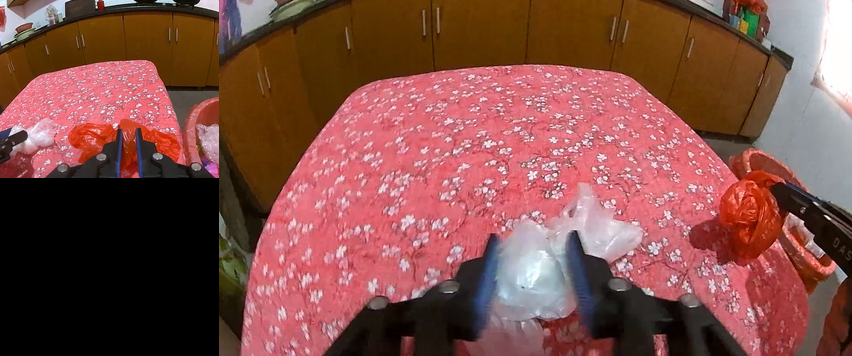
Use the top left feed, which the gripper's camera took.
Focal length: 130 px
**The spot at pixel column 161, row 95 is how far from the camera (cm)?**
26.5

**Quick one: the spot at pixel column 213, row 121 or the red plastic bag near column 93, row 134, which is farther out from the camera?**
spot at pixel column 213, row 121

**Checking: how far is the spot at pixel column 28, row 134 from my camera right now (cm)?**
18.7

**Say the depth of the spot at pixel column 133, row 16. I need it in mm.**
837

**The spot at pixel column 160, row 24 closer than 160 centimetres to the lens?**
yes

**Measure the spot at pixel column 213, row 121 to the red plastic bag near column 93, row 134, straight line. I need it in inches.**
11.5

